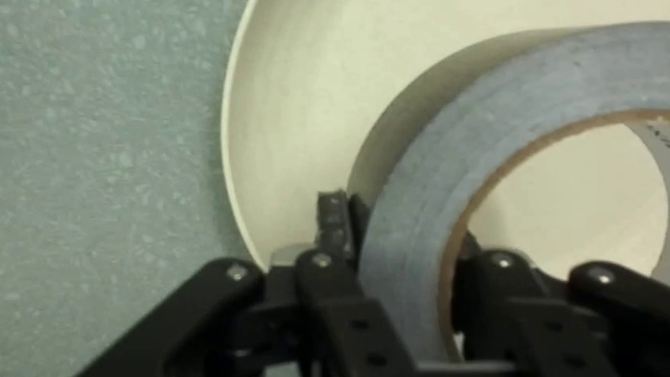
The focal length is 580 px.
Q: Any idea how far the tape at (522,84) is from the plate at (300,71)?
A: Roughly 13.3 centimetres.
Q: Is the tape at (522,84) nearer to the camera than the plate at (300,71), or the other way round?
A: Should be the tape.
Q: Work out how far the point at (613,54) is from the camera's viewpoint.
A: Approximately 12.5 centimetres.
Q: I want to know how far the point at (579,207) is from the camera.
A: Its depth is about 28.8 centimetres.
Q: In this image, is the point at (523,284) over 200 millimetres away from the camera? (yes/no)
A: No
